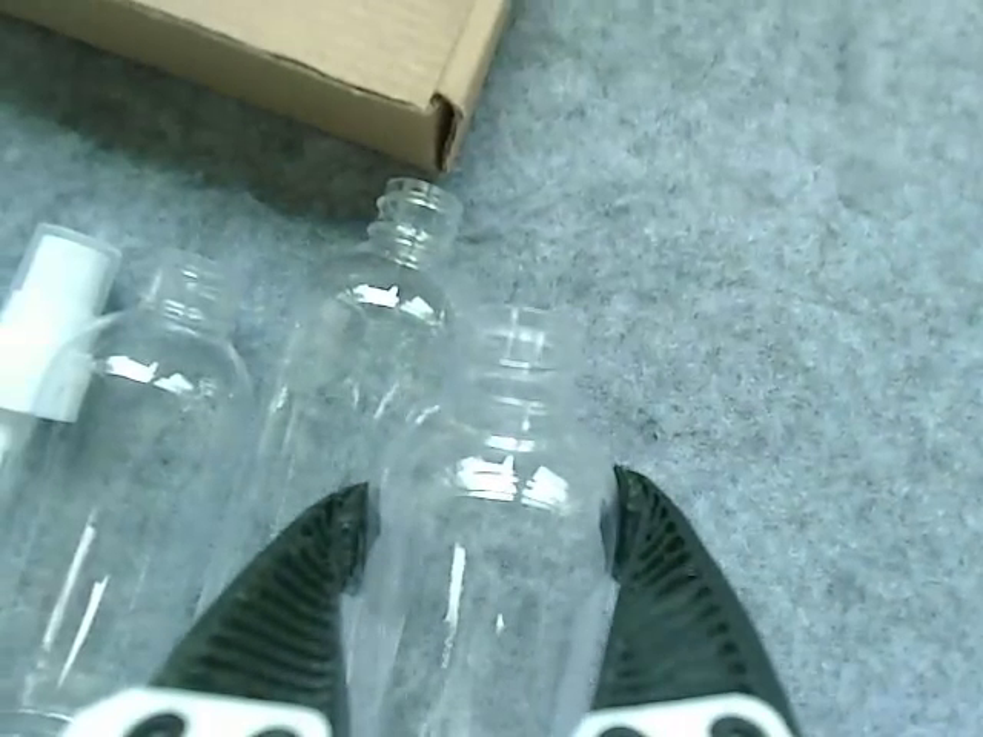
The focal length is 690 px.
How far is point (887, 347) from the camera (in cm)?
18.6
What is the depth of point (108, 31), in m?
0.157
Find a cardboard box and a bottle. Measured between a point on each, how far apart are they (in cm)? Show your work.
Cardboard box: pixel (370, 100), depth ~ 14.3 cm
Bottle: pixel (120, 505), depth ~ 16.3 cm
Offset in the image plane ~ 10.8 cm
Depth offset = 16.3 - 14.3 = 2.0 cm
Total distance = sqrt(offset in the image plane**2 + depth offset**2) = sqrt(10.8**2 + 2.0**2) = 11.0 cm
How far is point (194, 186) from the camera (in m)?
0.169
